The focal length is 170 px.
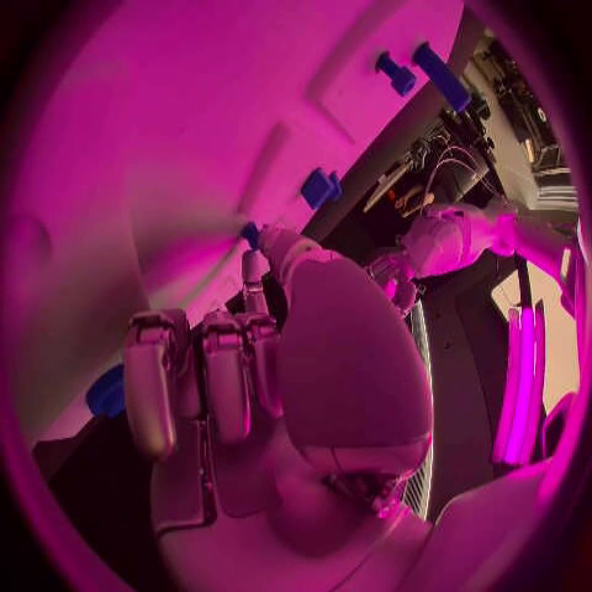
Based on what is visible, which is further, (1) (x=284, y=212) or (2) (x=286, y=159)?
(1) (x=284, y=212)

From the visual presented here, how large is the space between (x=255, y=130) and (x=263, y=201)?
0.042m

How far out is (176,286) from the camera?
0.104 metres

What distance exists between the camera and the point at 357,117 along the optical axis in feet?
0.318

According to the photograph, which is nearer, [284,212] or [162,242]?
[162,242]

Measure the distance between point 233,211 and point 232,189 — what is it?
0.68 inches

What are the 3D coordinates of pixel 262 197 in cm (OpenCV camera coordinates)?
(-1.8, -4.8, 9.5)

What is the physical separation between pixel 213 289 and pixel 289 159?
0.133 m

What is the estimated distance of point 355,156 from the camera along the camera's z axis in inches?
6.53

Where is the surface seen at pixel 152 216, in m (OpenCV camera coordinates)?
(-0.057, -0.026, 0.051)

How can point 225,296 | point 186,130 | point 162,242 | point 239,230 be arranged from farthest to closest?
point 225,296, point 239,230, point 162,242, point 186,130

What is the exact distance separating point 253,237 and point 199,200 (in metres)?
0.058

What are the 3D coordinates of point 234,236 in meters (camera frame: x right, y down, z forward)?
(-0.044, -0.037, 0.122)

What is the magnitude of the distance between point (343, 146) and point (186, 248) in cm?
14.4

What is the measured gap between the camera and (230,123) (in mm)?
48

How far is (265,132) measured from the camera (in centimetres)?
6.4

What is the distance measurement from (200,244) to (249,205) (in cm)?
3.7

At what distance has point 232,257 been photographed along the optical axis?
0.479 ft

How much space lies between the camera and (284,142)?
2.72 inches

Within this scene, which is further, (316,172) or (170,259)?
(316,172)

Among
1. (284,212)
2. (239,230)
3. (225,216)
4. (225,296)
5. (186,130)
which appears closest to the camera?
(186,130)

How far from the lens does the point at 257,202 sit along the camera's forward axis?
95 millimetres

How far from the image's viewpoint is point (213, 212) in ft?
0.271
